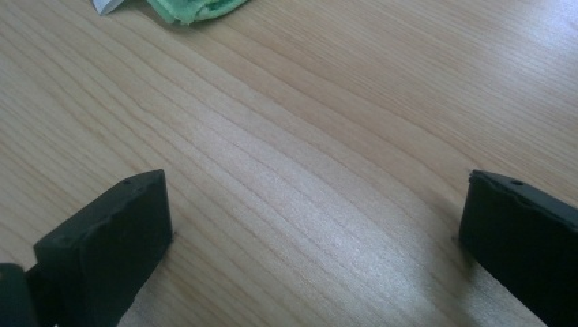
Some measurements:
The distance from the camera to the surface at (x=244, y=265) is 3.6 inches.
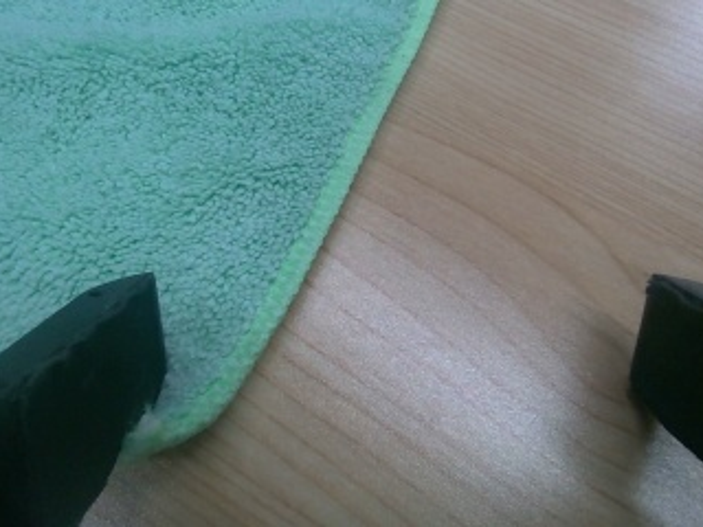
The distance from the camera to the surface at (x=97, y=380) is 2.6 inches.
